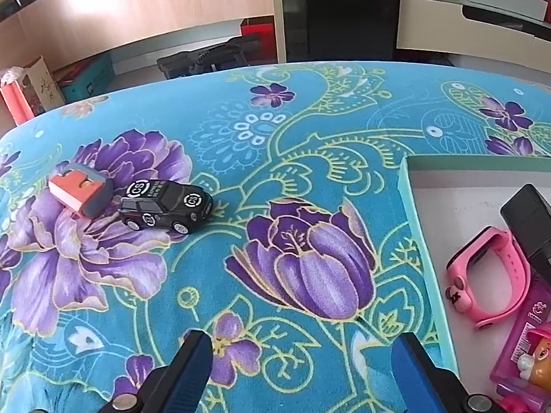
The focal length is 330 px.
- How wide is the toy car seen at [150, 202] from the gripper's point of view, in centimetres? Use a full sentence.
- The real-world width of the toy car seen at [150, 202] is close to 3.2 cm.
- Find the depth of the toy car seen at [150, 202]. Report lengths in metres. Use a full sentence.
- In this image, the depth of the toy car seen at [150, 202] is roughly 0.203 m.
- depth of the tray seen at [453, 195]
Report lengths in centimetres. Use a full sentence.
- Along the camera's viewing axis, the tray seen at [453, 195] is 22.3 cm out.
